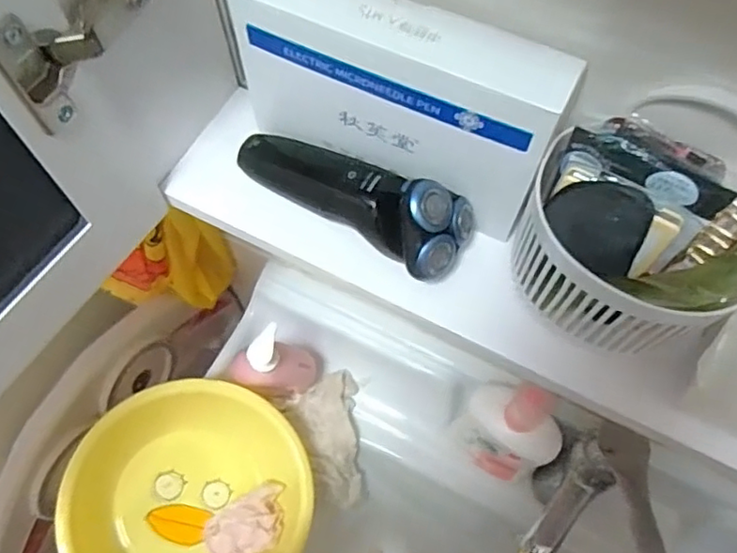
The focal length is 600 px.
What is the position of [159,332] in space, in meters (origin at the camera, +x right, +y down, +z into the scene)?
(-0.257, 0.070, 0.731)

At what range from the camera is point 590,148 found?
12.08 inches

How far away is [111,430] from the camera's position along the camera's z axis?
1.840 ft

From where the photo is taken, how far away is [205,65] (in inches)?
15.43

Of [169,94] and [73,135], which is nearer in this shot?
[73,135]

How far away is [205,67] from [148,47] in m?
0.058

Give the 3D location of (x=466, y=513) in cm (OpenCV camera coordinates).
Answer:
(11.2, 27.2, 68.4)

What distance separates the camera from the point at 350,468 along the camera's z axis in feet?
2.236

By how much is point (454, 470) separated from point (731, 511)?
0.284 meters

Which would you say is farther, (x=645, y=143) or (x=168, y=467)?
(x=168, y=467)

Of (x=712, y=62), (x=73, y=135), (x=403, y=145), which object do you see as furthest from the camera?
(x=712, y=62)

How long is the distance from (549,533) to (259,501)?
284mm

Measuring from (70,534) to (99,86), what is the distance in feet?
1.315

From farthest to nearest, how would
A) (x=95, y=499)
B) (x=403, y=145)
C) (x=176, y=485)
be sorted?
1. (x=176, y=485)
2. (x=95, y=499)
3. (x=403, y=145)

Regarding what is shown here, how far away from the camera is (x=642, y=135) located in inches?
11.54

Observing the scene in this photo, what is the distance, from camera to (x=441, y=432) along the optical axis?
2.276 feet

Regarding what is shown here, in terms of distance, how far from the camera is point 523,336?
1.279 feet

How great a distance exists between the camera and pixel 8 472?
0.624 m

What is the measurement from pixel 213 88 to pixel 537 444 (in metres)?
0.424

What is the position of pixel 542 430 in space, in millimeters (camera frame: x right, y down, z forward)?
(164, 145, 564)

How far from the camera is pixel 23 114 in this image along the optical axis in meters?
0.276

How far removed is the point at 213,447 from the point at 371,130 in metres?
0.420

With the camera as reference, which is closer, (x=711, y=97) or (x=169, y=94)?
(x=711, y=97)
